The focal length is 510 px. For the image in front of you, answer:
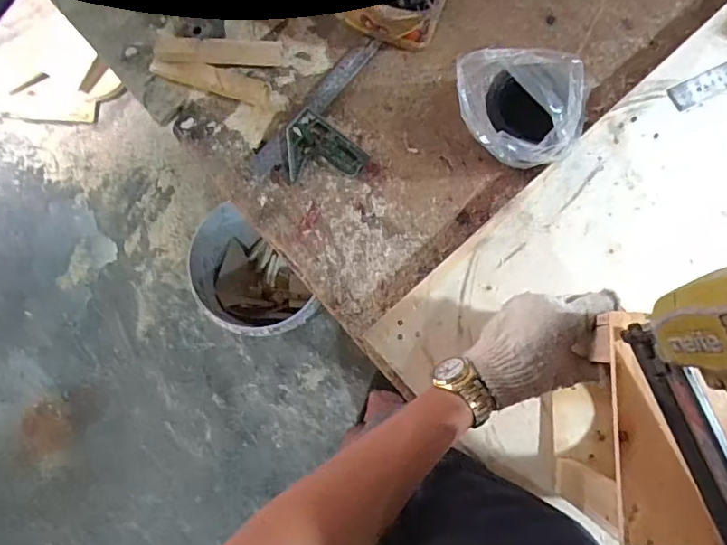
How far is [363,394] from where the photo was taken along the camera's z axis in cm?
132.9

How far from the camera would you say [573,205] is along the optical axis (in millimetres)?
572

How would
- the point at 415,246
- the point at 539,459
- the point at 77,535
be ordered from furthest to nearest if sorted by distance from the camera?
the point at 77,535
the point at 415,246
the point at 539,459

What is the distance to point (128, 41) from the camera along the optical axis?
648mm

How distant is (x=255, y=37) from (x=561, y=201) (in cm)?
42.7

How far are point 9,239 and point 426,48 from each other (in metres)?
1.22

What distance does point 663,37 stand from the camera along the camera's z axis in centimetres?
63.2

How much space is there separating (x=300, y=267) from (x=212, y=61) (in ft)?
0.89

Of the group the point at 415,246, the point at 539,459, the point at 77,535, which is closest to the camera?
the point at 539,459

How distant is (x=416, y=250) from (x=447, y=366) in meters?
0.19

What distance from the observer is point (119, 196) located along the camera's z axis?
1.37 m

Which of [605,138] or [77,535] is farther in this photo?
[77,535]

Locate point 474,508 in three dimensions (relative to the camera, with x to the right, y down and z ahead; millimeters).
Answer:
(95, 202, 436)

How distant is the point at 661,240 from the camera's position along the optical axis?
1.855ft

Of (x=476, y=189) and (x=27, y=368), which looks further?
(x=27, y=368)

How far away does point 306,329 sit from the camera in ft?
4.34

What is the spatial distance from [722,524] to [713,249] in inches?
12.73

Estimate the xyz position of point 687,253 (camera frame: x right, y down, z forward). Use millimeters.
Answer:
(359, -21, 564)

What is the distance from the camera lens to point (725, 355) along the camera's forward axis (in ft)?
0.86

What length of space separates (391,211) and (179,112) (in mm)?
292

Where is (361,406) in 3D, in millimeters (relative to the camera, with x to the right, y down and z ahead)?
(-6, 348, 1329)

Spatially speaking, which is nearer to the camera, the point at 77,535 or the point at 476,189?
the point at 476,189

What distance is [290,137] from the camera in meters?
0.62
